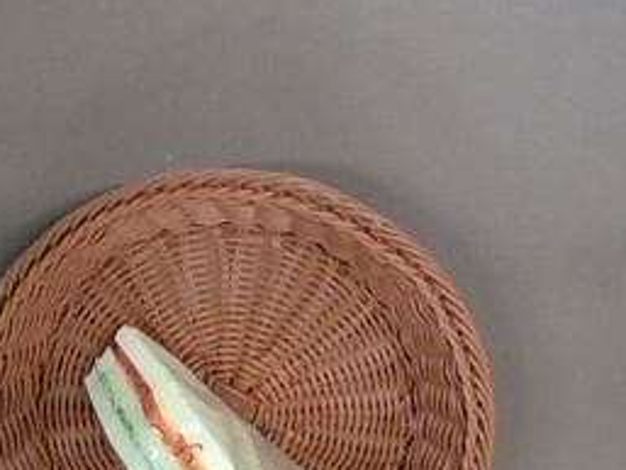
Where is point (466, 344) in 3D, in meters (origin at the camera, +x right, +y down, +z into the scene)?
(0.081, 0.058, 0.509)

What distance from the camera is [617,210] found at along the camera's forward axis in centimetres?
56.0

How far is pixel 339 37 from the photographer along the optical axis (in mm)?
527

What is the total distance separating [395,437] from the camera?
565mm

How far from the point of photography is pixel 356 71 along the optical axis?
53.2cm

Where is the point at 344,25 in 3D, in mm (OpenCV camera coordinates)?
(17, -117, 526)

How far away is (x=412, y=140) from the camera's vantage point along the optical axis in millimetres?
542

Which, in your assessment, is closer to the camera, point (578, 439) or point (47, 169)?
point (47, 169)

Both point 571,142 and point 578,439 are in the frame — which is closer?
point 571,142

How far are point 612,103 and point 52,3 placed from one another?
1.051 ft

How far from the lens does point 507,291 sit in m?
0.566

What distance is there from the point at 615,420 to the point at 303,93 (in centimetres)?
27.7

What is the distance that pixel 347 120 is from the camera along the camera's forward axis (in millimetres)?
537

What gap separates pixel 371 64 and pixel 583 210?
0.151 meters

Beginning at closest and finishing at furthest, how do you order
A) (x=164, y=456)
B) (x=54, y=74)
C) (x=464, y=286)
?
(x=164, y=456), (x=54, y=74), (x=464, y=286)

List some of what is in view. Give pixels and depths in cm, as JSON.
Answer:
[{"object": "basket", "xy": [334, 332], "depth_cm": 54.7}]

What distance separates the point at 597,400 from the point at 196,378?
247 millimetres

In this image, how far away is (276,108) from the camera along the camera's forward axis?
53.3 centimetres
